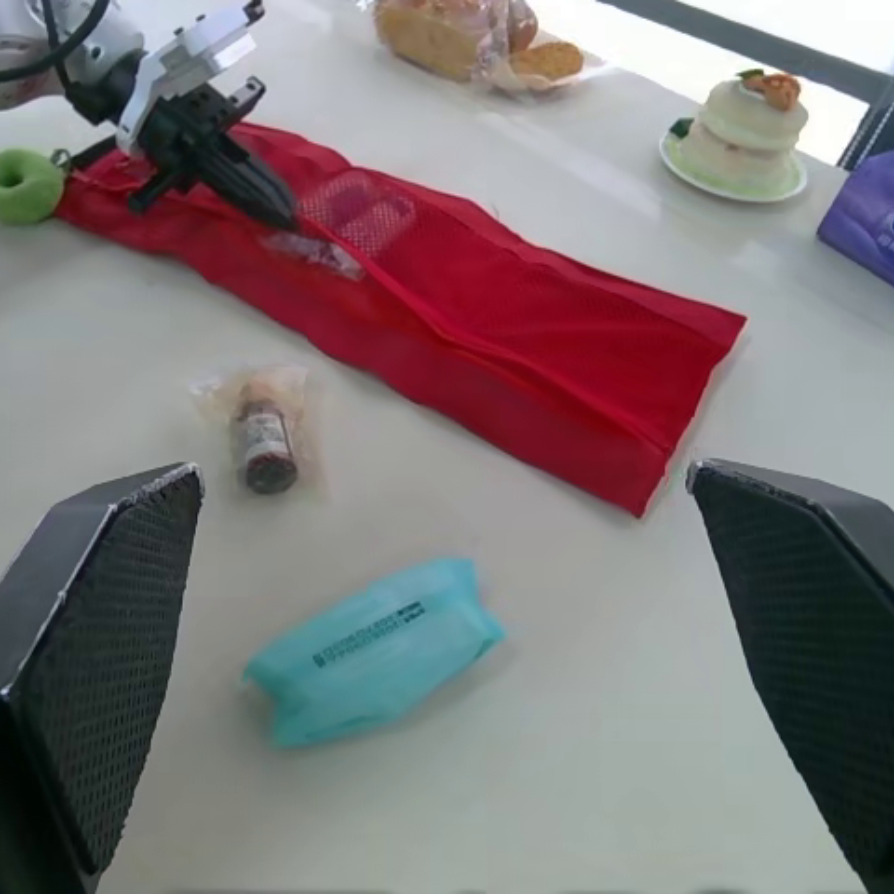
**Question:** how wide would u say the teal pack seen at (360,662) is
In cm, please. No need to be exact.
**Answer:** 5

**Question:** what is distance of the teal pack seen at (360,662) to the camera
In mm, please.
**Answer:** 279

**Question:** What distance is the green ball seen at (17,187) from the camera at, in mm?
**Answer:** 487

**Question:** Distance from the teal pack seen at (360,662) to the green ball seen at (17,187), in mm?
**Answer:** 406

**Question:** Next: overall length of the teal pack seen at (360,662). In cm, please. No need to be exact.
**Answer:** 9

